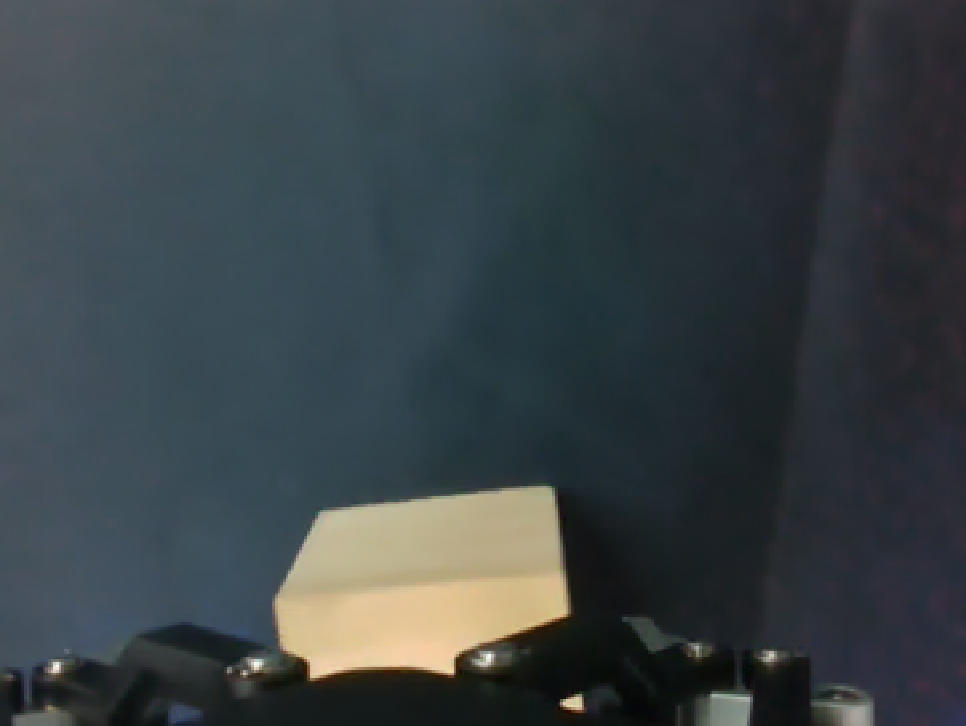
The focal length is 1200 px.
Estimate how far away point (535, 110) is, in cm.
29.1
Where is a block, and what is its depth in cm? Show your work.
Location: (428, 575)
Edge pixels: (277, 603), (563, 570)
Span in the image = √((563 - 277)² + (603 - 570)²) = 288 px
Real span ≈ 6.1 cm
Depth = focal length · real span / span in the image = 1200 · 6.1 / 288 = 25.4 cm
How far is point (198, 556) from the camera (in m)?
0.32
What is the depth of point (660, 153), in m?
0.29
